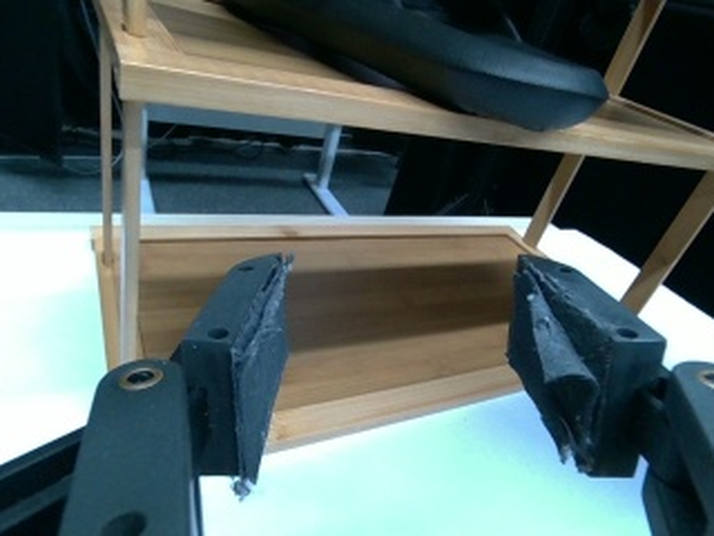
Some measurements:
How far does the spot at (242, 68) lie from the point of view of this shot? A rough figure will do.
Answer:
about 6 in
Camera-to-spot at (288, 496) range? A rough figure will do.
Answer:
about 10 in
Tell me how far into the scene the spot at (632, 119) sits, measured from the camera. A rough figure will do.
Answer:
about 15 in
From where this photo was taken, how far away is the spot at (657, 219)? A rough figure will do.
Answer:
about 47 in
Is the spot at (692, 79) further away from the camera than the spot at (338, 508)? True or false?
Answer:
true
Range to the spot at (201, 83)? A rough figure will do.
Answer:
about 5 in
In three-dimensional space, how far apart are the spot at (657, 219) and the spot at (242, 68)? A rough figure will do.
Answer:
about 51 in
